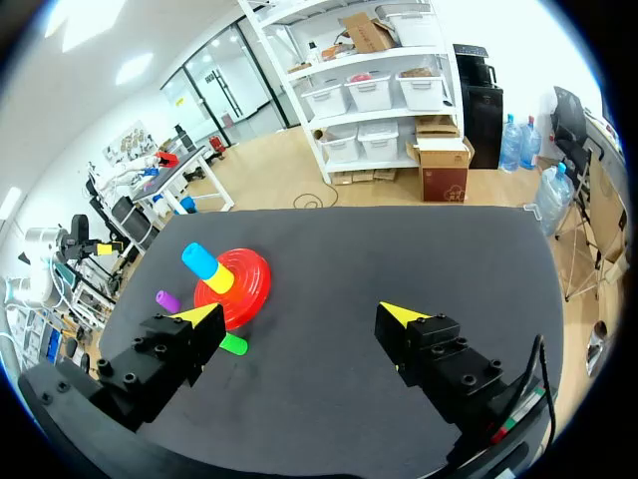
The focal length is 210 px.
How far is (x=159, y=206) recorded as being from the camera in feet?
9.056

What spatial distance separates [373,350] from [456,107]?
1.396 metres

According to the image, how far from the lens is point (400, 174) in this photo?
155.4 cm

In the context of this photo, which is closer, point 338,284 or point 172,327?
point 172,327

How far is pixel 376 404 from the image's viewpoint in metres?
0.179

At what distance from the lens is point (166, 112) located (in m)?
3.174

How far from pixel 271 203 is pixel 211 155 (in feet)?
8.855

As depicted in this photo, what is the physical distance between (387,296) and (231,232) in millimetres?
400

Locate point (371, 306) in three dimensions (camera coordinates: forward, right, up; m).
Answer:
(0.270, 0.089, -0.102)

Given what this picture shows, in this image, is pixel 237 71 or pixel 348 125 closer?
pixel 348 125

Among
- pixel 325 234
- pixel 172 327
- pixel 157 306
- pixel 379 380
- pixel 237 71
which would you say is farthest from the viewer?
pixel 237 71

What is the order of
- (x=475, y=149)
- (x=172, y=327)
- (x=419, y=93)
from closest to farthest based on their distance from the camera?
(x=172, y=327)
(x=419, y=93)
(x=475, y=149)

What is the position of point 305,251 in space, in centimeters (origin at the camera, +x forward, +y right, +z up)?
(38.3, -0.3, -3.5)

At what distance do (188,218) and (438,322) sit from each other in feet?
2.584

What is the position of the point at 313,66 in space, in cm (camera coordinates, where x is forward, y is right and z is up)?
(98.1, 3.9, 100.4)

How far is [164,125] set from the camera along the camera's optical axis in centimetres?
317.8

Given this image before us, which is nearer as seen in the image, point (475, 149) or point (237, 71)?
point (475, 149)

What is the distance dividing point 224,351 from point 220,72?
4311 millimetres

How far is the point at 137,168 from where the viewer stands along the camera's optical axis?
4.293ft

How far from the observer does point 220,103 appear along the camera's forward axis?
3.384m

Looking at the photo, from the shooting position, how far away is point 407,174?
1.525 m

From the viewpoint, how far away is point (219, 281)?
33.9cm

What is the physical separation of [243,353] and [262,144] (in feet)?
11.443
